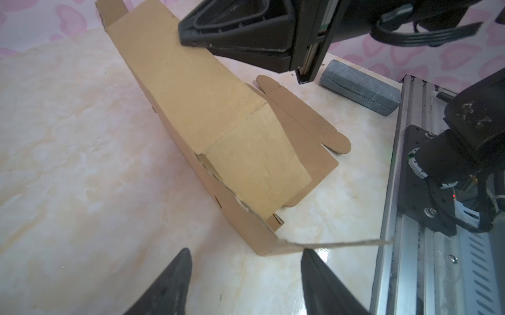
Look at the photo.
Distance of the cardboard at <223, 126> from the gripper fingertips (millimetres)?

68

Gripper needs to face the grey block. What's the shift across and up/down (millimetres)?

right by 248; up by 42

